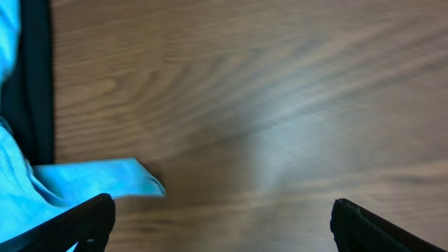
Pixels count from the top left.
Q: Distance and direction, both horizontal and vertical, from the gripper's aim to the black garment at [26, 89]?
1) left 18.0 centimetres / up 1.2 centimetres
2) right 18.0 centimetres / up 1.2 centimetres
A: 1) left 18.0 centimetres / up 1.2 centimetres
